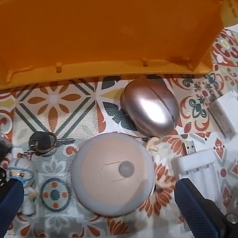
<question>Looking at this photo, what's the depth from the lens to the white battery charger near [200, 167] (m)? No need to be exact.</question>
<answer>It's 0.16m away.</answer>
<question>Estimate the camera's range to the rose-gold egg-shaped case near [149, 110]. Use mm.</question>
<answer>The depth is 163mm.</answer>
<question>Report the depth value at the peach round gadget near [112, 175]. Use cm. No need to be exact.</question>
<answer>The depth is 14cm.</answer>
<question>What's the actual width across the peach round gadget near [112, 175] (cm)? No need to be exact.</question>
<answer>The peach round gadget near [112, 175]: about 7cm.</answer>
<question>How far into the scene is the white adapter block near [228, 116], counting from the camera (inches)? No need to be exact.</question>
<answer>Roughly 7in from the viewpoint.</answer>
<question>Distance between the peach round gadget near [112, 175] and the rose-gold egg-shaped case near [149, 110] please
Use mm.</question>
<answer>About 68mm apart.</answer>
